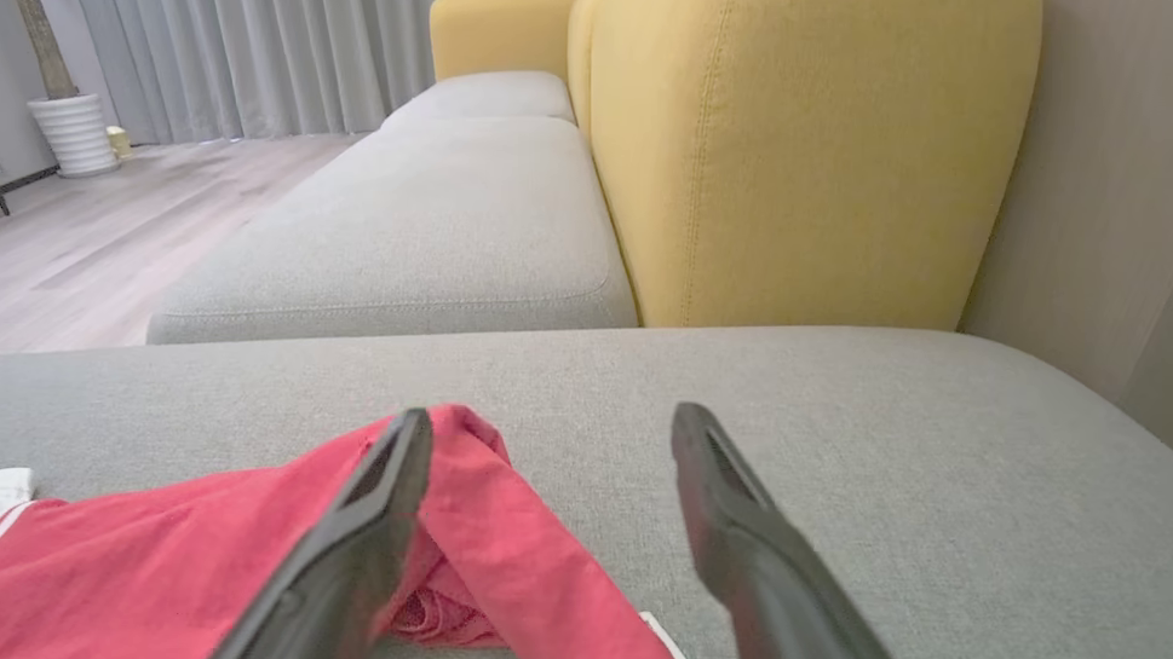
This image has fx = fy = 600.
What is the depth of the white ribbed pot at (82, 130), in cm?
284.7
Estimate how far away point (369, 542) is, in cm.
8.0
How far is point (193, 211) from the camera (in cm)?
226.8
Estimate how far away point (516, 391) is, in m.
0.390
